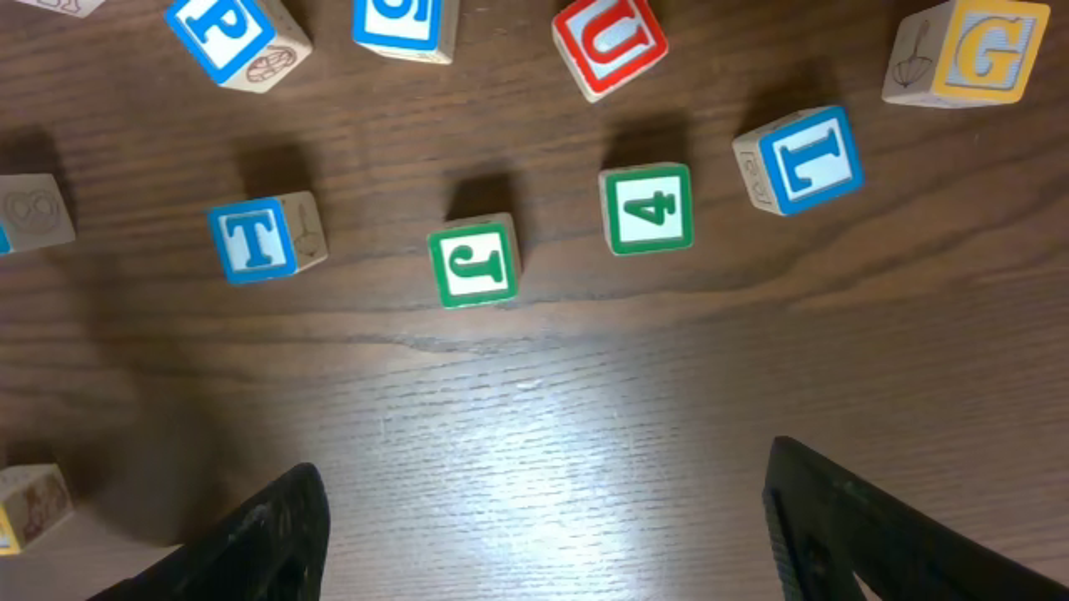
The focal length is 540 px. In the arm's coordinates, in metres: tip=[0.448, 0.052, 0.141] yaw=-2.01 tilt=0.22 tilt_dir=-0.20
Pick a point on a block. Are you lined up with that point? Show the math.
Block: at (966, 42)
Spot straight below the gripper: (548, 305)
Error right in the image ≈ 0.136 m
Error up in the image ≈ 0.099 m
Image right, in the arm's axes = (cos(yaw), sin(yaw)) = (cos(-2.01), sin(-2.01)) = (-0.425, -0.905)
Image up, in the arm's axes = (-sin(yaw), cos(yaw)) = (0.905, -0.425)
Move = error right × image right + error up × image up = 0.136 × (-0.425, -0.905) + 0.099 × (0.905, -0.425) = (0.032, -0.165) m
Target = tip + move = (0.448, 0.052) + (0.032, -0.165) = (0.480, -0.113) m
Length of the move = √(0.032² + (-0.165)²) = 0.168 m
Lined up (within 0.02 m)? 0.168 ≥ 0.02, so no
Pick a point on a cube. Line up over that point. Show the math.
Cube: at (795, 156)
Spot straight below the gripper: (548, 305)
Error right in the image ≈ 0.086 m
Error up in the image ≈ 0.062 m
Image right, in the arm's axes = (cos(yaw), sin(yaw)) = (cos(-2.01), sin(-2.01)) = (-0.425, -0.905)
Image up, in the arm's axes = (-sin(yaw), cos(yaw)) = (0.905, -0.425)
Move = error right × image right + error up × image up = 0.086 × (-0.425, -0.905) + 0.062 × (0.905, -0.425) = (0.020, -0.104) m
Target = tip + move = (0.448, 0.052) + (0.020, -0.104) = (0.468, -0.052) m
Length of the move = √(0.020² + (-0.104)²) = 0.106 m
Lined up before the move (within 0.02 m)? 0.106 ≥ 0.02, so no
